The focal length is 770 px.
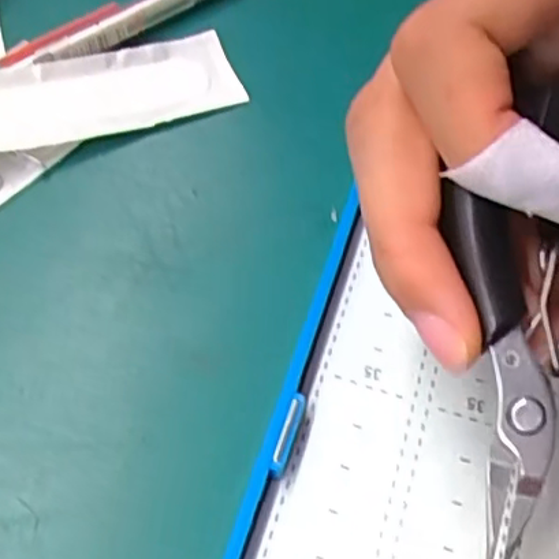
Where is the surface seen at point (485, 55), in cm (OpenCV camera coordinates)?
(3.6, -3.9, 13.1)

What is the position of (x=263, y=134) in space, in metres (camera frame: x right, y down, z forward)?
(-0.005, -0.043, 0.228)

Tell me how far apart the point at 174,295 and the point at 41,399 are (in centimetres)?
4.0

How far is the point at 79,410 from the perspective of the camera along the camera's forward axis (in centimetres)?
18.1

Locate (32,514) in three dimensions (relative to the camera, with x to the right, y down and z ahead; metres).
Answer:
(-0.053, 0.050, 0.169)

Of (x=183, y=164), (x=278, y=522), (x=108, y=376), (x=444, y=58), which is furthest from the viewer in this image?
(x=183, y=164)

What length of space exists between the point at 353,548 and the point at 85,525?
0.188 ft

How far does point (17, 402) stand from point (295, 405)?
0.213ft

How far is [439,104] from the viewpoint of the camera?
0.134m

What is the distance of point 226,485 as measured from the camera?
0.568ft

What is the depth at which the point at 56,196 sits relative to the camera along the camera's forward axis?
0.211 m

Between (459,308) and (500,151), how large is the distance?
0.030 meters

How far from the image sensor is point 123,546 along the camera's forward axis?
0.166 m

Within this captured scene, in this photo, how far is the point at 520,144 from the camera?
130mm

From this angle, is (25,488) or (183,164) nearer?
(25,488)

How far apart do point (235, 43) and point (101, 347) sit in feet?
0.359

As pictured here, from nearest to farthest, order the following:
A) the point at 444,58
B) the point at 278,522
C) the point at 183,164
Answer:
the point at 444,58 < the point at 278,522 < the point at 183,164

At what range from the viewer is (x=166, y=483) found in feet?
0.569

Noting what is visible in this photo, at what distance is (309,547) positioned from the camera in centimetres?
16.3

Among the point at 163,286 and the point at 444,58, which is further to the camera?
the point at 163,286

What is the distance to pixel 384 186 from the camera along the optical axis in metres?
0.146

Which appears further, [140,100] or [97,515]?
[140,100]

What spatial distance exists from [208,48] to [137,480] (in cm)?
13.3
